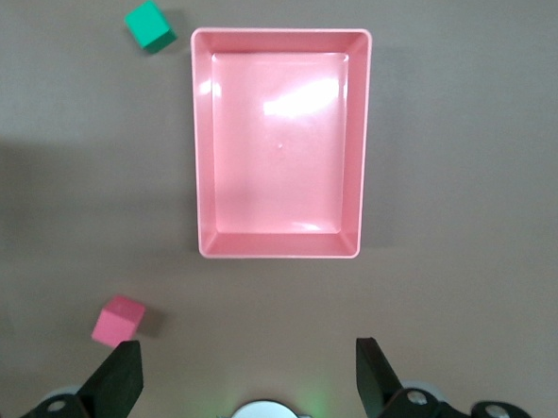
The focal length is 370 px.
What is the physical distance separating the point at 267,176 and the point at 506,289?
1.603 feet

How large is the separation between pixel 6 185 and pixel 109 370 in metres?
0.66

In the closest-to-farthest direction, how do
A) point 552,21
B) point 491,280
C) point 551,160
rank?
1. point 552,21
2. point 551,160
3. point 491,280

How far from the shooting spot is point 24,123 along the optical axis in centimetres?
60.2

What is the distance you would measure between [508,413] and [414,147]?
1.882 feet

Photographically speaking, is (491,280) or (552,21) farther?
(491,280)

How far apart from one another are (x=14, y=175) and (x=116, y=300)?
281 millimetres

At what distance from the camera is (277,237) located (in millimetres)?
634

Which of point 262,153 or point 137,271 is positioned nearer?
point 262,153

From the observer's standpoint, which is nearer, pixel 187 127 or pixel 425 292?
pixel 187 127

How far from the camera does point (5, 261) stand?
65.4 cm

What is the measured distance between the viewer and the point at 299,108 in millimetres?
604

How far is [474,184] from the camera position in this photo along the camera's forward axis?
634 mm

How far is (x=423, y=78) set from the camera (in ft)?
1.95

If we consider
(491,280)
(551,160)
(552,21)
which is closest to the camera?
(552,21)

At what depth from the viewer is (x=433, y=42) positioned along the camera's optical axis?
0.58 metres

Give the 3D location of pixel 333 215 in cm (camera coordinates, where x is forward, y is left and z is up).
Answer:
(64.4, -9.6, -1.2)

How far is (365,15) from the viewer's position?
57.4 centimetres

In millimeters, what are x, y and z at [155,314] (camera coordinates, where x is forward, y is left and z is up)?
(681, 233, -199)

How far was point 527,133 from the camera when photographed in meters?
0.62

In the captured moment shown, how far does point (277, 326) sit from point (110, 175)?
404 millimetres

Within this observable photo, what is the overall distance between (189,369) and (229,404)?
11.1cm

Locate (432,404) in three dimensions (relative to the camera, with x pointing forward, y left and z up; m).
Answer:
(0.101, -0.043, -0.054)
